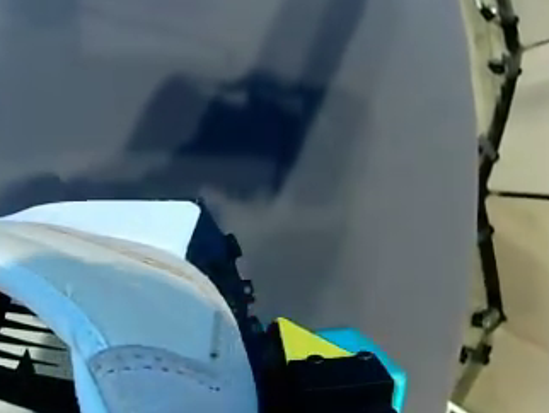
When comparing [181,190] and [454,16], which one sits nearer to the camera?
[181,190]

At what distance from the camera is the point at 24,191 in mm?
366

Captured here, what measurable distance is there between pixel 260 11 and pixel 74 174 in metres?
0.31

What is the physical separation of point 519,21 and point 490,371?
176.8 cm

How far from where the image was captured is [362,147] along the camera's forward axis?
46.9cm

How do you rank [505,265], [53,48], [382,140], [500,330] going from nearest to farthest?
[53,48] < [382,140] < [505,265] < [500,330]

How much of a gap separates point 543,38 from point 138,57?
1.81 m

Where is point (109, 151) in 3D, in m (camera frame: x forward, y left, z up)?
(0.390, 0.193, 0.064)

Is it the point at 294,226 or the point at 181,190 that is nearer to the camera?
the point at 181,190

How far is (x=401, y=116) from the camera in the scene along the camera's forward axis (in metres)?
0.48

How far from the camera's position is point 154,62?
39.3 cm

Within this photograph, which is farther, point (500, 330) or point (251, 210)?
point (500, 330)

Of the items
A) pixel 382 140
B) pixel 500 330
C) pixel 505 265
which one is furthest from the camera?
pixel 500 330

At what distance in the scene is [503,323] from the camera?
1478mm

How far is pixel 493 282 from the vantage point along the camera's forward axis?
1523 millimetres

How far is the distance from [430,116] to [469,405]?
168.2 cm

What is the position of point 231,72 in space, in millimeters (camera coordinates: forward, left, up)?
(418, 52, 163)

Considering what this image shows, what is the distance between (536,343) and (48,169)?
187.6cm

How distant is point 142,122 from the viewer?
397mm

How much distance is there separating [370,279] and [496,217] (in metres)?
1.15

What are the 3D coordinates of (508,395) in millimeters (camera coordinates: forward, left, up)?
(1263, -1115, -899)

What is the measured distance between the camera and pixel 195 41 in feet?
1.32

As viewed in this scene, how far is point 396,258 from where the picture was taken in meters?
0.50
